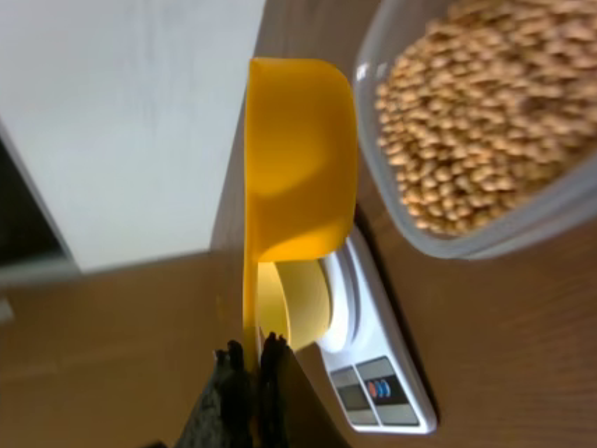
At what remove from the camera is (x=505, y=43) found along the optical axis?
7.32 inches

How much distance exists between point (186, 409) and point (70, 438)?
26.8 cm

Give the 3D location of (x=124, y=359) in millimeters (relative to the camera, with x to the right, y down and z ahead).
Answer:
(-430, 336, 1080)

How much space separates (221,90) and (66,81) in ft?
0.70

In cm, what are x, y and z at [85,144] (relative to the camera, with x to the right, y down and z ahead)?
(-33.4, -12.5, 67.4)

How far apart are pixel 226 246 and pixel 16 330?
57.4 cm

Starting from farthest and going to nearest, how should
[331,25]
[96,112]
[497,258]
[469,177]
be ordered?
1. [96,112]
2. [331,25]
3. [497,258]
4. [469,177]

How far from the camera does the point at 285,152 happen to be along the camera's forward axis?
0.376 ft

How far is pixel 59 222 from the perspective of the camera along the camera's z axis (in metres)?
0.87

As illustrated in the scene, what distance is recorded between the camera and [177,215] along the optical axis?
100.0cm

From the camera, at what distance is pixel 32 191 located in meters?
0.75

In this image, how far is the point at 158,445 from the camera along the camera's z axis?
1.572 ft

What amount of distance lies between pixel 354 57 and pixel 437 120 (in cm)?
19.2

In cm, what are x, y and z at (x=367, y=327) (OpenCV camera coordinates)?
(5.6, 8.6, 39.0)

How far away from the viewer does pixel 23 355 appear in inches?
40.03

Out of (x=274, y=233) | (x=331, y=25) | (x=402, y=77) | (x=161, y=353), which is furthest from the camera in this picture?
(x=161, y=353)

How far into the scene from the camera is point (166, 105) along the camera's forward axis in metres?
0.65

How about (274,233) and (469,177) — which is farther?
(469,177)

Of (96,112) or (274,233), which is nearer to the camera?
(274,233)

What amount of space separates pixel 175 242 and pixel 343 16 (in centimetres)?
85.6

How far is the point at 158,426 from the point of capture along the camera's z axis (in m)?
1.04

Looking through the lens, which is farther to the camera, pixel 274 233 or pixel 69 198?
pixel 69 198

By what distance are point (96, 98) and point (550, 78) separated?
56.9 cm
